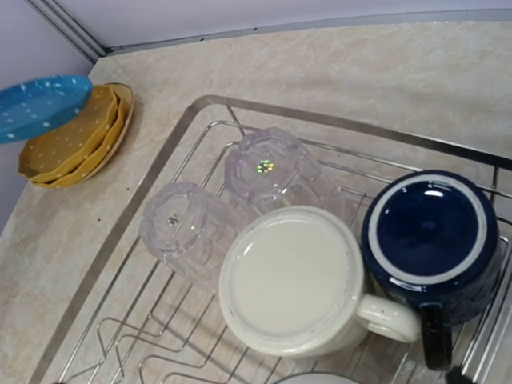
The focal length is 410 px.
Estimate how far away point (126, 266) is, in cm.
48.2
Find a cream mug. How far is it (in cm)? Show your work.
Position in the image: (296, 300)
Edge pixels: (304, 206), (325, 353)
Span in pixels = √((325 - 304)² + (353 - 206)²) = 148 px
Actual span ≈ 9.8 cm
Distance = focal length × actual span / span in pixels = 410 × 9.8 / 148 = 27.1 cm
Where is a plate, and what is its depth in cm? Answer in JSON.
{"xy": [50, 155], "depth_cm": 59.1}
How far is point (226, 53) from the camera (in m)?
0.590
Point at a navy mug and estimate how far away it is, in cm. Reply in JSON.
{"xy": [430, 234], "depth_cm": 22.5}
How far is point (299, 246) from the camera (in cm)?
26.4
